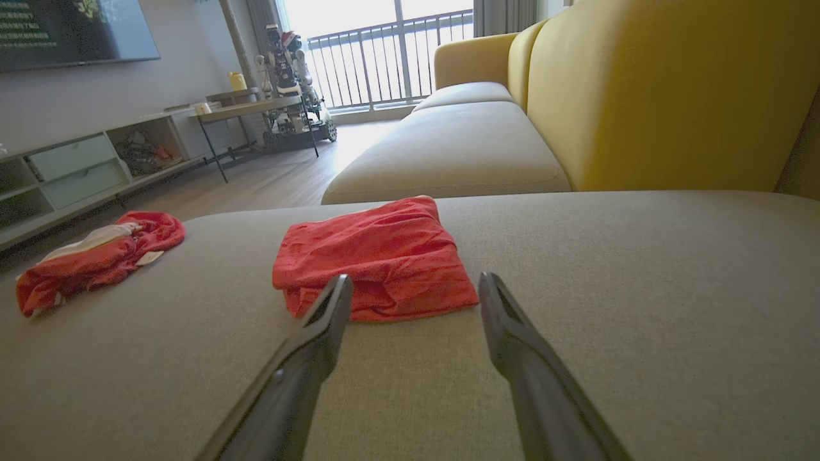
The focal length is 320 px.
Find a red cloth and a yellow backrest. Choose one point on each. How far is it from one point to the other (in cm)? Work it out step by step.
Red cloth: at (385, 245), depth ~ 28.8 cm
Yellow backrest: at (673, 82), depth ~ 47.7 cm
Gap in the image plane ~ 50.8 cm
Depth gap = 47.7 - 28.8 = 18.9 cm
Distance = sqrt(gap in the image plane**2 + depth gap**2) = sqrt(50.8**2 + 18.9**2) = 54.2 cm
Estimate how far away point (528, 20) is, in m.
3.031
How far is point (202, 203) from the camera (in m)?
1.935
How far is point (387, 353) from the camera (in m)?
0.239
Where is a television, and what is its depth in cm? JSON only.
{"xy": [84, 42], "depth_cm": 190.9}
